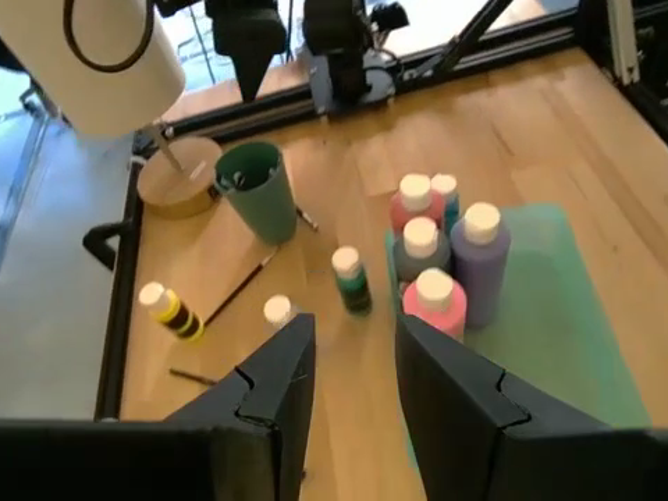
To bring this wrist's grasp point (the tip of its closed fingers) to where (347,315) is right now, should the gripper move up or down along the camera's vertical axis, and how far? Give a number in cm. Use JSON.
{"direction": "down", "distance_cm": 5.5}

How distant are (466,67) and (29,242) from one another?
2026 mm

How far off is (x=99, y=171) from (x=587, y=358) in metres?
2.245

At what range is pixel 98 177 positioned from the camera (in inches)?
83.44

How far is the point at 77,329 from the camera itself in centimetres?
163.2

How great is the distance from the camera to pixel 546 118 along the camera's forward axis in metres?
0.635

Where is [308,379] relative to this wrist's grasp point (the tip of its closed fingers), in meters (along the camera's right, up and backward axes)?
(-0.010, -0.005, 0.024)

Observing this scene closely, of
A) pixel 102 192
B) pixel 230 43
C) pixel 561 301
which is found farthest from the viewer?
pixel 102 192

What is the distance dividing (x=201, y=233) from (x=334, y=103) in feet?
0.941

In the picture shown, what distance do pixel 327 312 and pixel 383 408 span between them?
5.03 inches

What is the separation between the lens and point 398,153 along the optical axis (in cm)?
65.2

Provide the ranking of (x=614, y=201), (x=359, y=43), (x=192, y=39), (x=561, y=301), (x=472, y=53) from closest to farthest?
(x=561, y=301)
(x=614, y=201)
(x=359, y=43)
(x=472, y=53)
(x=192, y=39)

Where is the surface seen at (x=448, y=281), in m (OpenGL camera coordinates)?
(0.085, -0.023, -0.340)

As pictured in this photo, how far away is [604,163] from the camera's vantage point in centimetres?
57.6

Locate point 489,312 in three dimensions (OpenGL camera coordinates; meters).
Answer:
(0.155, -0.062, -0.458)

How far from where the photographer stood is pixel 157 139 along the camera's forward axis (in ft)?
2.055

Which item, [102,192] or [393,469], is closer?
[393,469]

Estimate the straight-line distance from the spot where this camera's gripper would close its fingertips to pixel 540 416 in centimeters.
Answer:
5.4

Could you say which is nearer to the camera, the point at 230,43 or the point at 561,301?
the point at 230,43

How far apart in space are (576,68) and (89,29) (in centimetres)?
65.0

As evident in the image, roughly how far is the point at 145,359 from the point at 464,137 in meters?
0.520

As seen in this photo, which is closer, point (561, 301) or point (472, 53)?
point (561, 301)

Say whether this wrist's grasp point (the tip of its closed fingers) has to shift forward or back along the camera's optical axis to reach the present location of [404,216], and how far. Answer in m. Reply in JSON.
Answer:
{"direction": "forward", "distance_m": 0.301}

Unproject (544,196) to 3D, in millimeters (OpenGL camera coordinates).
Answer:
(258, 66, -564)

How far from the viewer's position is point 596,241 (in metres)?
0.518

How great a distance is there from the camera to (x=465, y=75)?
71.2 centimetres

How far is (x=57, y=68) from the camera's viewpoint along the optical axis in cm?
44.9
